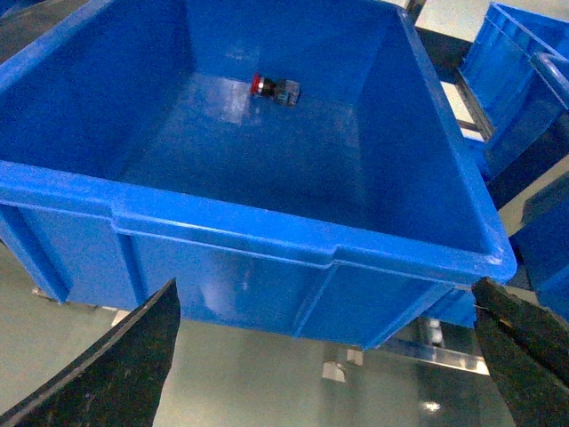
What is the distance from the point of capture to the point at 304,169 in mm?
510

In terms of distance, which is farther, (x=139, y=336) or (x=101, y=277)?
(x=101, y=277)

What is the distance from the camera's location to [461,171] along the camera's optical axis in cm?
27.7

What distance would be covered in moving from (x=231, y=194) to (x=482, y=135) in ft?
1.966

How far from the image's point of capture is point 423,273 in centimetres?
21.2

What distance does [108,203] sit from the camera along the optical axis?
0.620ft

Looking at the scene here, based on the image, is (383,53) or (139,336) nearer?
(139,336)

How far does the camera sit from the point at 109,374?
6.9 centimetres

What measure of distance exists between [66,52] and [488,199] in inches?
13.65

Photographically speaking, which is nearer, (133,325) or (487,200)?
(133,325)

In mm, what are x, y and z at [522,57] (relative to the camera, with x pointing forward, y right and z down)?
(685, 432, -319)

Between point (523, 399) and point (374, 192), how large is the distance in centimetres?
39.6

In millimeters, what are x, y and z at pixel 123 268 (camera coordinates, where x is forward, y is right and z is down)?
(240, -115, 30)

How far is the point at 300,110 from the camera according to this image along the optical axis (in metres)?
0.597

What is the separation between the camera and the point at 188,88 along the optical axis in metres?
0.575

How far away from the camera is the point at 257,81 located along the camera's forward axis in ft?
1.933

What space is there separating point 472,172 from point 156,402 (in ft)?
0.877

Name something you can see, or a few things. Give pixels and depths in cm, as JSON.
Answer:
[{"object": "red button", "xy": [274, 87], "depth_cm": 59.8}, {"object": "large blue bin", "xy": [293, 250], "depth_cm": 19.8}]
